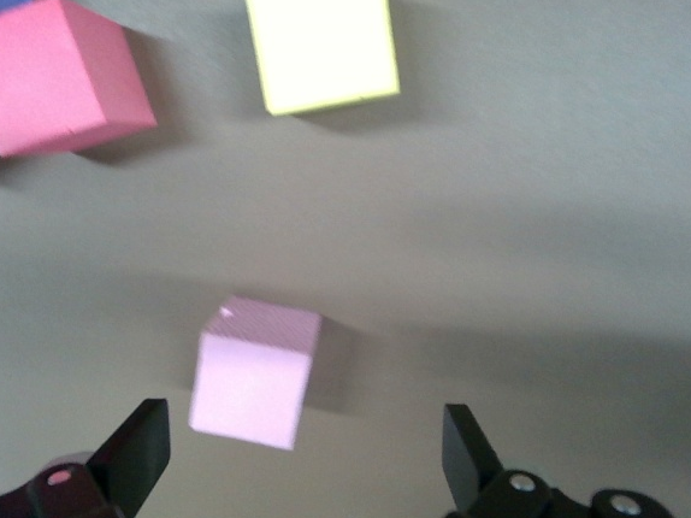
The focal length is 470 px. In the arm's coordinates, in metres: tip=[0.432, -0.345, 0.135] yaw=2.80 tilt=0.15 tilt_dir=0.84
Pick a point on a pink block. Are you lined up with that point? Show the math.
Pink block: pixel (47, 68)
Going straight down, the gripper lands at: (332, 297)
Gap right in the image ≈ -0.128 m
Gap up in the image ≈ 0.136 m
Image right, in the arm's axes = (cos(yaw), sin(yaw)) = (cos(2.80), sin(2.80)) = (-0.942, 0.335)
Image up, in the arm's axes = (-sin(yaw), cos(yaw)) = (-0.335, -0.942)
Move = gap right × image right + gap up × image up = -0.128 × (-0.942, 0.335) + 0.136 × (-0.335, -0.942) = (0.075, -0.171) m
Goal = tip + move = (0.432, -0.345) + (0.075, -0.171) = (0.507, -0.516) m
Distance to move = √(0.075² + (-0.171)²) = 0.187 m
Lined up (within 0.02 m)? 0.187 ≥ 0.02, so no
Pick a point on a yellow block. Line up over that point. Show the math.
Yellow block: pixel (320, 19)
Going straight down, the gripper lands at: (332, 297)
Gap right in the image ≈ 0.004 m
Gap up in the image ≈ 0.151 m
Image right, in the arm's axes = (cos(yaw), sin(yaw)) = (cos(2.80), sin(2.80)) = (-0.942, 0.335)
Image up, in the arm's axes = (-sin(yaw), cos(yaw)) = (-0.335, -0.942)
Move = gap right × image right + gap up × image up = 0.004 × (-0.942, 0.335) + 0.151 × (-0.335, -0.942) = (-0.054, -0.141) m
Goal = tip + move = (0.432, -0.345) + (-0.054, -0.141) = (0.378, -0.486) m
Distance to move = √((-0.054)² + (-0.141)²) = 0.151 m
Lined up already (within 0.02 m)? 0.151 ≥ 0.02, so no
